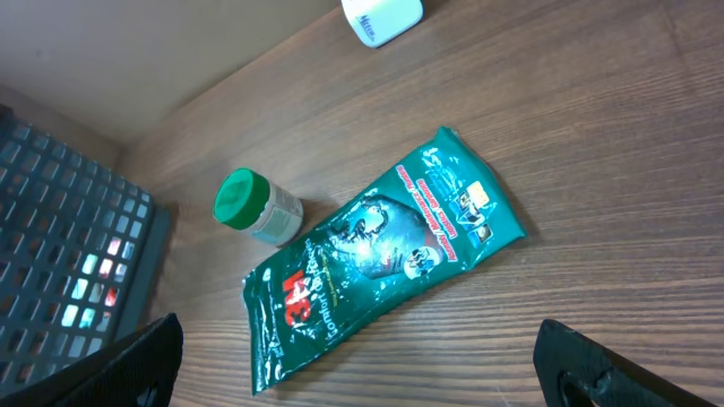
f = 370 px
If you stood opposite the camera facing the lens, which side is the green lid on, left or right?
right

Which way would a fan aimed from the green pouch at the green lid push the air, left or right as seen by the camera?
left

